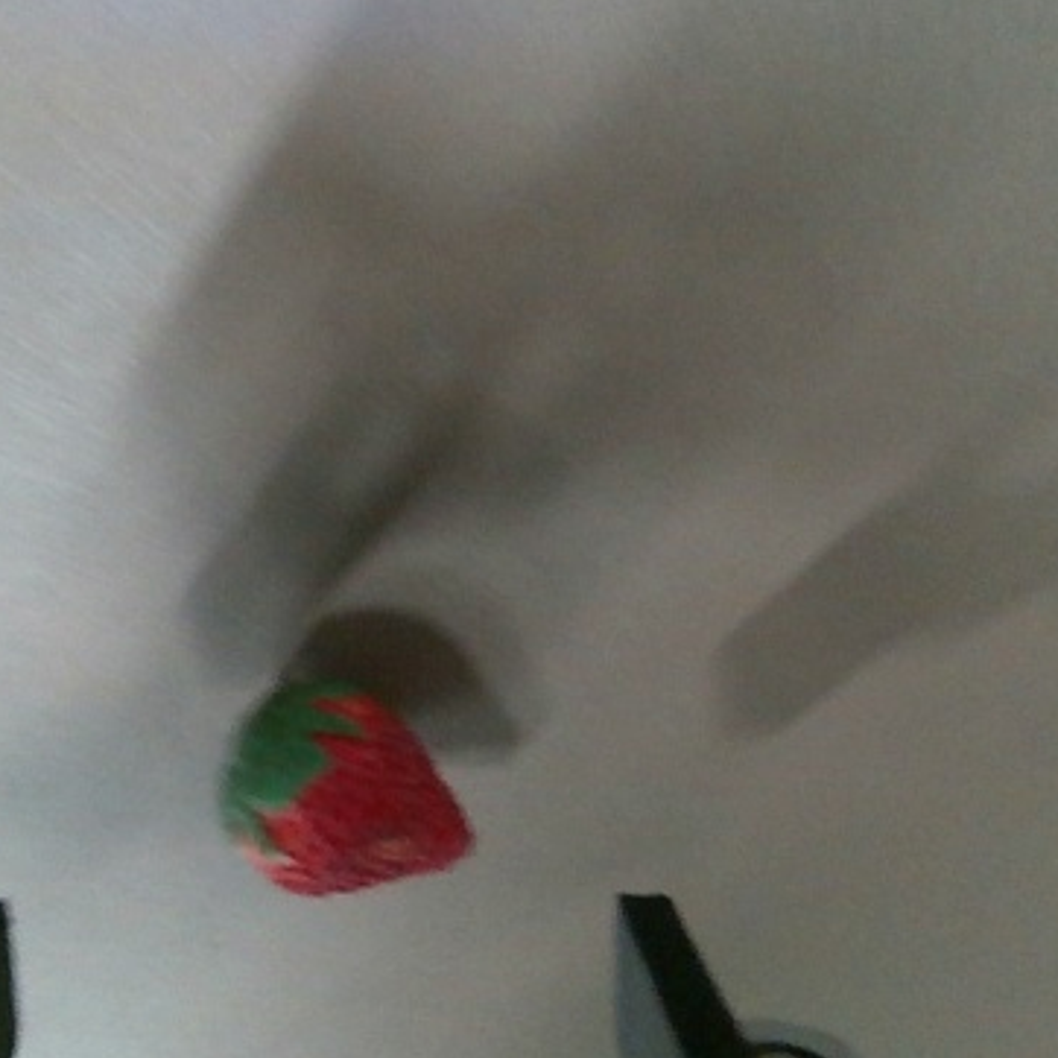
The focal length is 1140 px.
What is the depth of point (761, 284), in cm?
14.5
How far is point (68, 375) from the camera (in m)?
0.167
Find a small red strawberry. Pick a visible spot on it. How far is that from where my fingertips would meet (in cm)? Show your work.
Where the fingertips would meet: at (315, 924), depth ≈ 16.4 cm
Small red strawberry: at (334, 799), depth ≈ 16.9 cm
Ahead = object depth - fingertip depth = 16.9 - 16.4 = 0.5 cm
Right of the fingertips ≈ 0.3 cm
Down from the fingertips ≈ -1.7 cm
Distance = sqrt(ahead^2 + right^2 + down^2) = sqrt(0.5^2 + 0.3^2 + (-1.7)^2) = 1.8 cm
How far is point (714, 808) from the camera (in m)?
0.195
